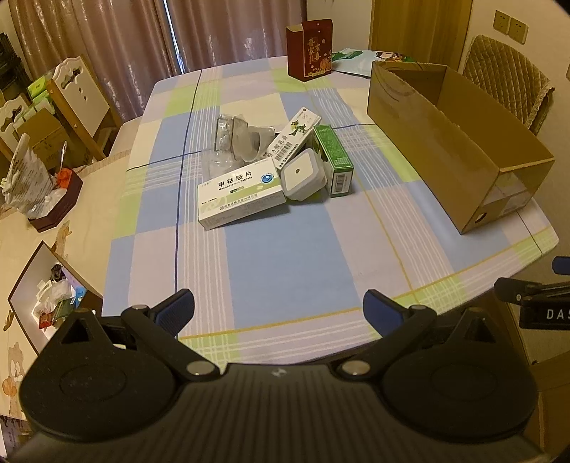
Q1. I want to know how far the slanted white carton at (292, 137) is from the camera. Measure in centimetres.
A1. It's 41.1 centimetres away.

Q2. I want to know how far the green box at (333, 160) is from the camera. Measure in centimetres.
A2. It's 35.5 centimetres away.

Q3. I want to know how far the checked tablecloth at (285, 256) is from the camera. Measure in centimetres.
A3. It's 33.6 centimetres away.

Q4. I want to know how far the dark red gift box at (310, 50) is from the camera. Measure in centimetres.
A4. It's 55.7 centimetres away.

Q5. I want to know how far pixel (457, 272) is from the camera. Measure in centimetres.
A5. It's 29.9 centimetres away.

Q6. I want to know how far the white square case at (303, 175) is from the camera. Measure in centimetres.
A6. It's 36.0 centimetres away.

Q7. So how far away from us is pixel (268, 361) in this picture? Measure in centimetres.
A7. Estimated at 26.1 centimetres.

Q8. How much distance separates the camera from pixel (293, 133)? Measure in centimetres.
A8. Close to 41.2 centimetres.

